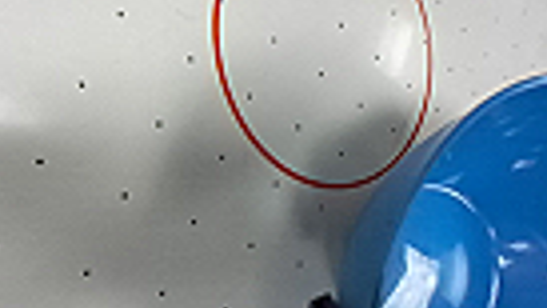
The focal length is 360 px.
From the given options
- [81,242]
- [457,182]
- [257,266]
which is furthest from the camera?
[457,182]

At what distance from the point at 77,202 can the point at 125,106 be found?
0.107 ft

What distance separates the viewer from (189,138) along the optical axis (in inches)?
4.97

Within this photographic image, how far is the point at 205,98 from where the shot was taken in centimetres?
12.9

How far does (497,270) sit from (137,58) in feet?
0.672

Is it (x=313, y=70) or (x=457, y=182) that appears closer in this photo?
(x=313, y=70)

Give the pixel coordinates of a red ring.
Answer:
(321, 74)

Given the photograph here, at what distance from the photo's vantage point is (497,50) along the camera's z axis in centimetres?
22.4

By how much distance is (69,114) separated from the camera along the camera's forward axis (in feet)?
0.353

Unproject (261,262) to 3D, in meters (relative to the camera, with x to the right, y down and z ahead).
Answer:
(-0.005, 0.042, 0.142)

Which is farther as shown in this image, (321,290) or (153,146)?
(321,290)

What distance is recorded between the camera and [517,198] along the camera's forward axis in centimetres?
17.6

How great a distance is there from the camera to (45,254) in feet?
0.346

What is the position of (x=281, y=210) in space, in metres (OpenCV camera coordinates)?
(0.003, 0.022, 0.145)

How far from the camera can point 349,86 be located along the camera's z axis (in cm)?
16.1

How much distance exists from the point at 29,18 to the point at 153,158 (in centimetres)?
5.2

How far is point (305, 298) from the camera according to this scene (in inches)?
6.05

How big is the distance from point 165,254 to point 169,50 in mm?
69
